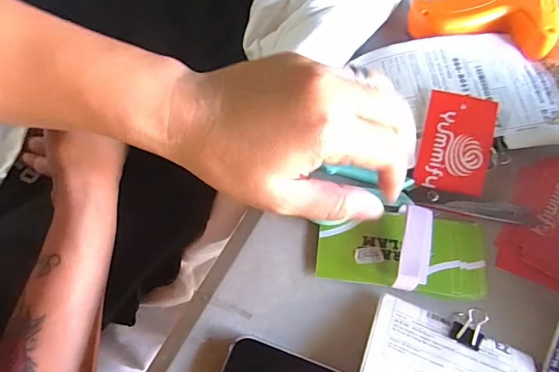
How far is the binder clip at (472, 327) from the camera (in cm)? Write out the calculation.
Edge pixels: (478, 308), (467, 347)
Actual size ≈ 2.5 cm
Apparent size = sqrt((478 - 467)^2 + (347 - 308)^2) = 41 px
Focal length ≈ 410 px
Depth = focal length * actual size / apparent size = 410 * 2.5 / 41 = 25.0 cm
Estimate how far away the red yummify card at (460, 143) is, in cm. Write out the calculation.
Edge pixels: (466, 95), (446, 191)
Actual size ≈ 7.2 cm
Apparent size = sqrt((466 - 446)^2 + (191 - 95)^2) = 98 px
Depth = focal length * actual size / apparent size = 410 * 7.2 / 98 = 30.1 cm
